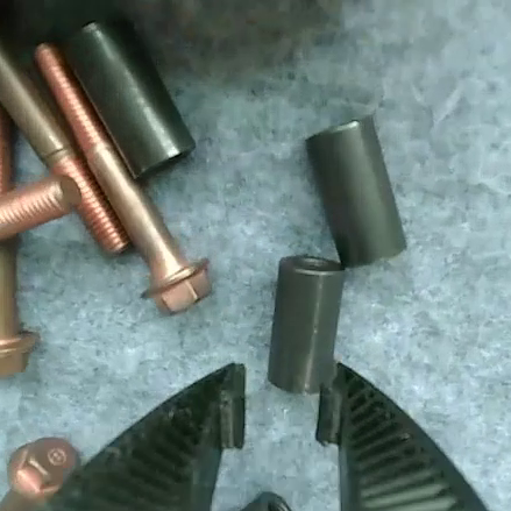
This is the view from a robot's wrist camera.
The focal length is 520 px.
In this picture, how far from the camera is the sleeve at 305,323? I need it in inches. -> roughly 5.3 inches
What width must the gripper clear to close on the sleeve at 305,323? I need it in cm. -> roughly 1.7 centimetres
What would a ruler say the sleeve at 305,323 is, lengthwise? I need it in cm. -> roughly 3.6 centimetres
